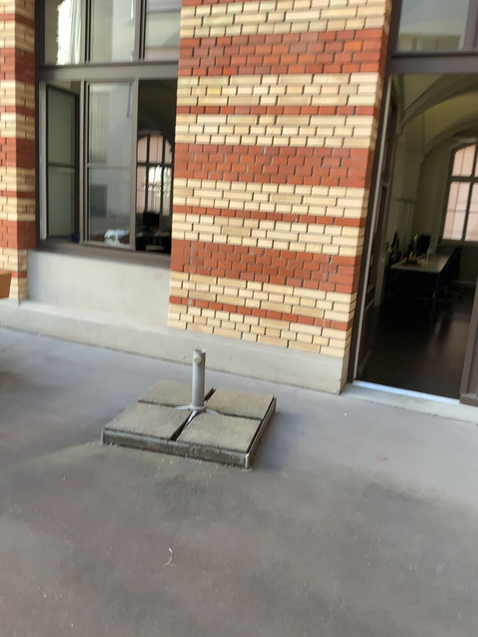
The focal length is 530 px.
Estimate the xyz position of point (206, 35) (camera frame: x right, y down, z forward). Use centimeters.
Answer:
(-26, -216, 407)

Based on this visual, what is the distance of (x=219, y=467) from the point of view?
285 cm

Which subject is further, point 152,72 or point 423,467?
point 152,72

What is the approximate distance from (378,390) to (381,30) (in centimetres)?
260

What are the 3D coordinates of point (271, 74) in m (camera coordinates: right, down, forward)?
(0.23, -1.79, 3.92)

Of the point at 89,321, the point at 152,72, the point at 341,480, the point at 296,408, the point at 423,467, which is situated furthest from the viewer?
the point at 89,321

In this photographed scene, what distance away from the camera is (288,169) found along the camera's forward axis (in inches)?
157

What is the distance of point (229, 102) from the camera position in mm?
4082

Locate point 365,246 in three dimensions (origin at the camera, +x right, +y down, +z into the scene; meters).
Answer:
(0.98, -0.55, 4.12)

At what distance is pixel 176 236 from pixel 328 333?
150cm

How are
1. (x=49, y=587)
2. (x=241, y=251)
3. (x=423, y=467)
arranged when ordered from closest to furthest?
(x=49, y=587)
(x=423, y=467)
(x=241, y=251)

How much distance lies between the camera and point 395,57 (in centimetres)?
375

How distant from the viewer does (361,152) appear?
385 centimetres

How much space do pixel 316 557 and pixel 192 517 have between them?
0.58 metres

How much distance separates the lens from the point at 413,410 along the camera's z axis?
385cm

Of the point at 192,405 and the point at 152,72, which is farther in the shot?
the point at 152,72

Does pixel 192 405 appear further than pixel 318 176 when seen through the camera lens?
No

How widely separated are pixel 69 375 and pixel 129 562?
2232 millimetres

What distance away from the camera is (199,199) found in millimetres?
4320

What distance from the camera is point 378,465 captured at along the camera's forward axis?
2.99m

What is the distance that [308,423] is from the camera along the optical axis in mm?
3510

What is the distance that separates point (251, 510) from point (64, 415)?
149 cm

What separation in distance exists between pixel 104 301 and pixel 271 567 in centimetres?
340
